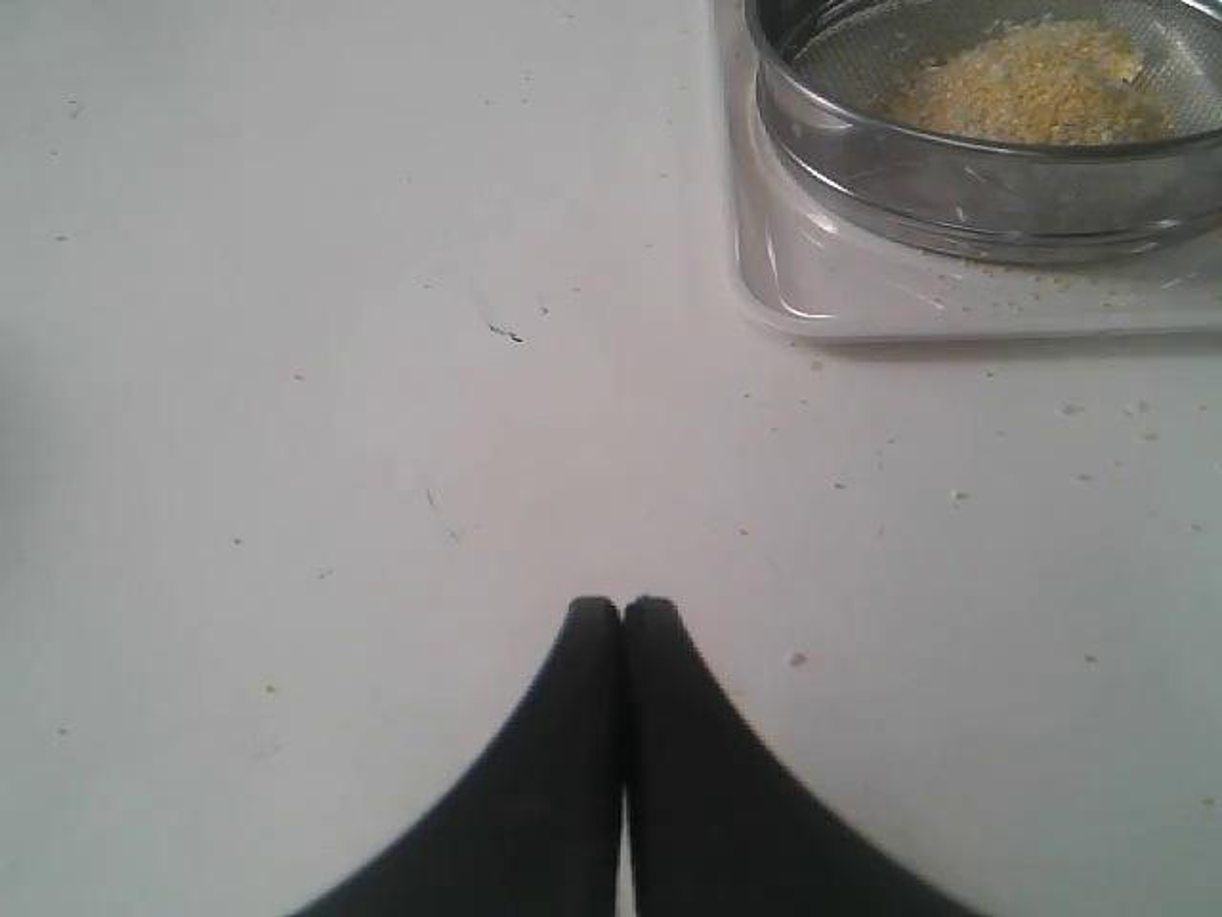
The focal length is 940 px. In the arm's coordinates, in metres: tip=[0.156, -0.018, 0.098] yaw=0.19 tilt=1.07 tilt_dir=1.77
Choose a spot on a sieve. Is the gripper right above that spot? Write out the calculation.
Sieve: at (837, 58)
Where the gripper would land: (622, 893)
Error right in the picture ≈ 0.095 m
Error up in the picture ≈ 0.335 m
Picture right, in the arm's axes = (cos(yaw), sin(yaw)) = (cos(0.19), sin(0.19)) = (0.982, 0.189)
Picture up, in the arm's axes = (-sin(yaw), cos(yaw)) = (-0.189, 0.982)
Move = error right · picture right + error up · picture up = 0.095 · (0.982, 0.189) + 0.335 · (-0.189, 0.982) = (0.030, 0.347) m
Goal = tip + move = (0.156, -0.018) + (0.030, 0.347) = (0.186, 0.329) m
Length of the move = √(0.030² + 0.347²) = 0.348 m
Lined up (within 0.02 m)? 0.348 ≥ 0.02, so no
